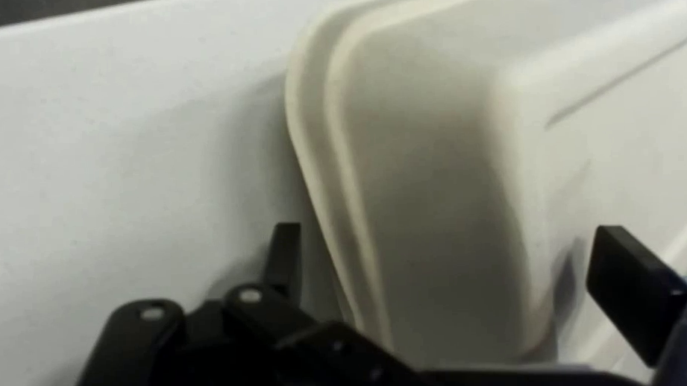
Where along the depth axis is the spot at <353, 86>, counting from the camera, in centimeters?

14.5

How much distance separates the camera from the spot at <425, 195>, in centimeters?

14.1

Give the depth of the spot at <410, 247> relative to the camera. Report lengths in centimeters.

15.1

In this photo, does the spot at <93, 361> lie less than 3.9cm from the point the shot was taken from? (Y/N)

N

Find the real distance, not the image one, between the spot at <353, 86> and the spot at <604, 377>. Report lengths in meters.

0.089

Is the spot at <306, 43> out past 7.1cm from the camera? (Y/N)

Y

